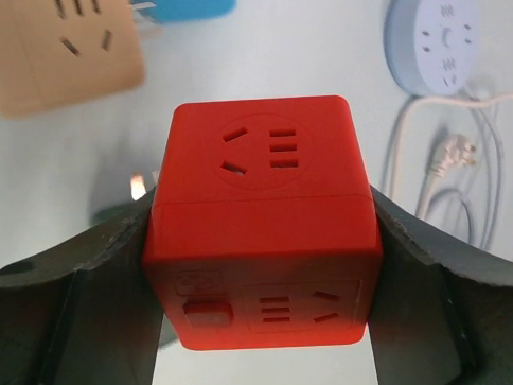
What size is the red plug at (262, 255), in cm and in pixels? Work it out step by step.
Physical size ≈ 7.6 cm
Edges: (255, 101), (267, 346)
Apparent size = √((267 - 255)² + (346 - 101)²) = 245 px
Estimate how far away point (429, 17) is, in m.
0.333
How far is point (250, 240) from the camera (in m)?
0.098
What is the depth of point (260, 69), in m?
0.271
